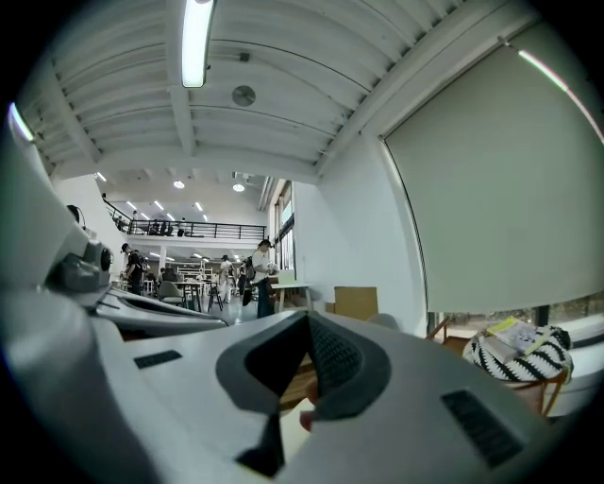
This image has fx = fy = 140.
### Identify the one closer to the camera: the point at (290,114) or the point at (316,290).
the point at (290,114)

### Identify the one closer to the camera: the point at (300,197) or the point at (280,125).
the point at (280,125)

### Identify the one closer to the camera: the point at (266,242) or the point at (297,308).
the point at (297,308)

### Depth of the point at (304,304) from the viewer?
2.02 metres

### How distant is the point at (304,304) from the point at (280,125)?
2.43 metres

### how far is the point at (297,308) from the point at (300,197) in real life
2.20 metres

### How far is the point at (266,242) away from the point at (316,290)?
1.17 metres

